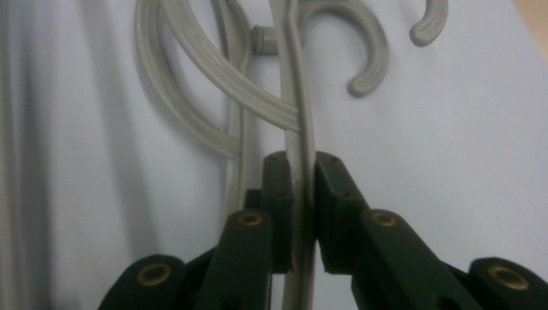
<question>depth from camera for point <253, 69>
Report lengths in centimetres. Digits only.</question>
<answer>14.4</answer>
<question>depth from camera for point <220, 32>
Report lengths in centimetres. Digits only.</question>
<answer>14.5</answer>
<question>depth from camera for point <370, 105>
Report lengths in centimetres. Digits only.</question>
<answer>15.8</answer>
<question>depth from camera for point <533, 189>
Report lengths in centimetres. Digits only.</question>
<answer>17.2</answer>
